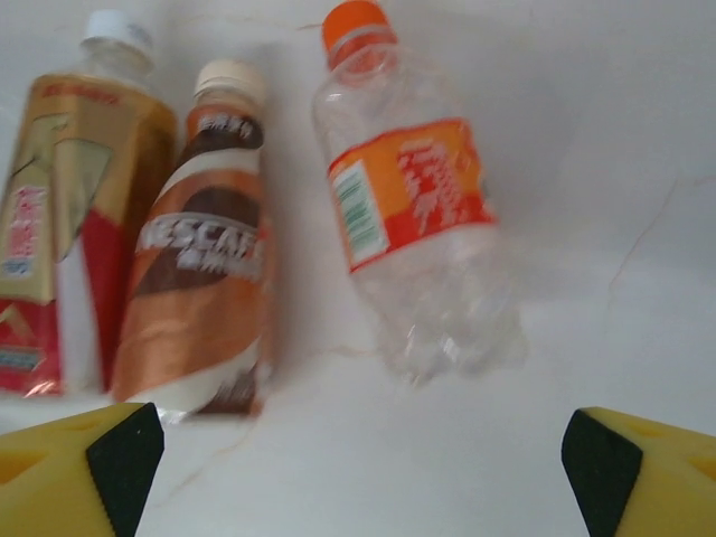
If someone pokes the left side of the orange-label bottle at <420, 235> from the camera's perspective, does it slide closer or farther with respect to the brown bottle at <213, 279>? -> Farther.
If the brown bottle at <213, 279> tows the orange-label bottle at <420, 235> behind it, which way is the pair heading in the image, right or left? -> Left.
